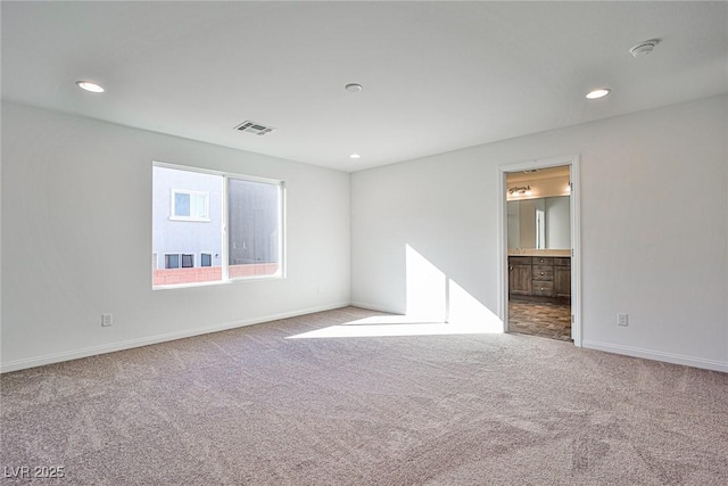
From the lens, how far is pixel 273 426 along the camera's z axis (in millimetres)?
2312

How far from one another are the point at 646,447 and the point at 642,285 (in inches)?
84.2

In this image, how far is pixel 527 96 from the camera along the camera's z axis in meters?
3.24

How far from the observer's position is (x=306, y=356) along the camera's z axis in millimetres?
3713

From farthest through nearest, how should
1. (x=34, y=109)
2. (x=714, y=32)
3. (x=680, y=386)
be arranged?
1. (x=34, y=109)
2. (x=680, y=386)
3. (x=714, y=32)

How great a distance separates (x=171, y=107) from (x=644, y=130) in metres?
4.71

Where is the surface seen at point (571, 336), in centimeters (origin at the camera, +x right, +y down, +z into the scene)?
(254, 114, 437)

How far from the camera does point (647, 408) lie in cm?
252

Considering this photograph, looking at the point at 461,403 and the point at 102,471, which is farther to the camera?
the point at 461,403

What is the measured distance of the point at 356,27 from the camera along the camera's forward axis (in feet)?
7.20

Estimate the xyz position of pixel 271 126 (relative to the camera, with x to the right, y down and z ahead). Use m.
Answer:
(-1.05, -1.31, 4.04)

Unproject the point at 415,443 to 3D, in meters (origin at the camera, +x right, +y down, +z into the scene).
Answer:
(0.30, 1.18, 2.10)

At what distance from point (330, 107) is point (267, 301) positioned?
3109 mm

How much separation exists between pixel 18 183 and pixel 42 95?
876 millimetres

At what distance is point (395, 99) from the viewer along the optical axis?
129 inches

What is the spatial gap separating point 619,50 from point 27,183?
16.8 feet

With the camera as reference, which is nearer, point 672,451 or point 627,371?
point 672,451

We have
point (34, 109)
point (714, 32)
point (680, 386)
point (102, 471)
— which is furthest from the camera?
point (34, 109)

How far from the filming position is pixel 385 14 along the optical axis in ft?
6.79

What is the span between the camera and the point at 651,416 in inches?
94.5

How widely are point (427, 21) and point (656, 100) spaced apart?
2.69 meters

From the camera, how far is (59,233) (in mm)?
3578

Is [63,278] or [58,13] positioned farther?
[63,278]
